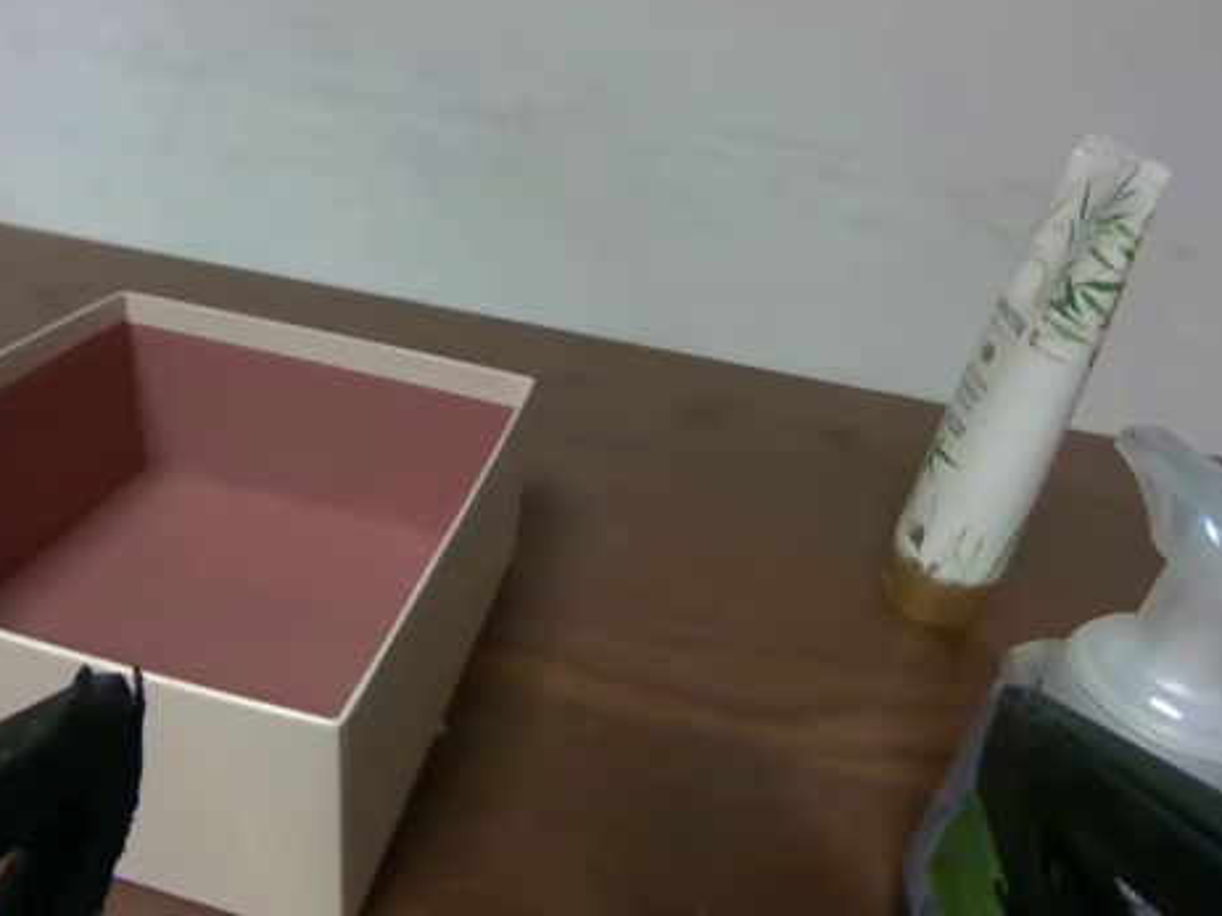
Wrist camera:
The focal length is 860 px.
Prompt: Could you tell me how long the lotion tube is in the real world, in cm? Answer in a sentence.
Response: That's around 20.3 centimetres.

